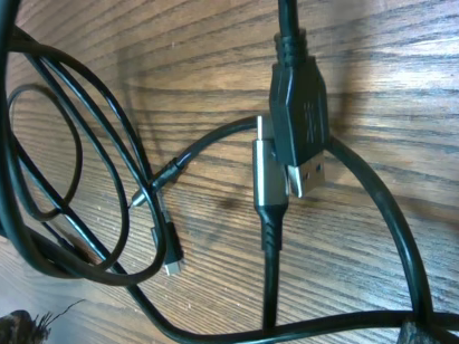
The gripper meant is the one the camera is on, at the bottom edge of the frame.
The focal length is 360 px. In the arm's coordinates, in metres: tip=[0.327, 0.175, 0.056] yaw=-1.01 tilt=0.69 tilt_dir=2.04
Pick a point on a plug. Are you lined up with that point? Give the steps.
Plug: pixel (297, 93)
Where the gripper would land if lowered vertically: (330, 241)
Gap right in the picture ≈ 0.002 m
Gap up in the picture ≈ 0.058 m
Picture right, in the arm's axes = (cos(yaw), sin(yaw)) = (cos(-1.01), sin(-1.01)) = (0.532, -0.847)
Picture up, in the arm's axes = (-sin(yaw), cos(yaw)) = (0.847, 0.532)
Move = gap right × picture right + gap up × picture up = 0.002 × (0.532, -0.847) + 0.058 × (0.847, 0.532) = (0.050, 0.029) m
New position = tip + move = (0.327, 0.175) + (0.050, 0.029) = (0.377, 0.204) m
Length of the move = √(0.050² + 0.029²) = 0.058 m
Lined up (within 0.02 m)? 0.058 ≥ 0.02, so no
